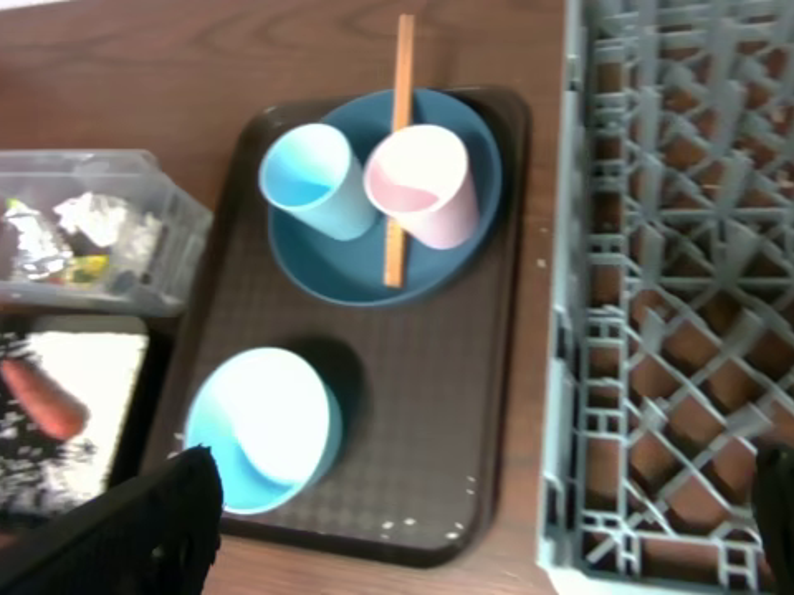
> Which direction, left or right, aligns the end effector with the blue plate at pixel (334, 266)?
Left.
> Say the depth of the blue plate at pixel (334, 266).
475 millimetres.
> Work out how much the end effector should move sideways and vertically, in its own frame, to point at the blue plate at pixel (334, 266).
Left 126 millimetres and down 104 millimetres.
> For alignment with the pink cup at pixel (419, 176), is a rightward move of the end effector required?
No.
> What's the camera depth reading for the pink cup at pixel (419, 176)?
430 millimetres.
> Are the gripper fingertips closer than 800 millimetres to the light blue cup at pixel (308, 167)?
Yes.
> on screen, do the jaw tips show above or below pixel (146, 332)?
Below.
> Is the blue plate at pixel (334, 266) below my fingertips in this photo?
No.
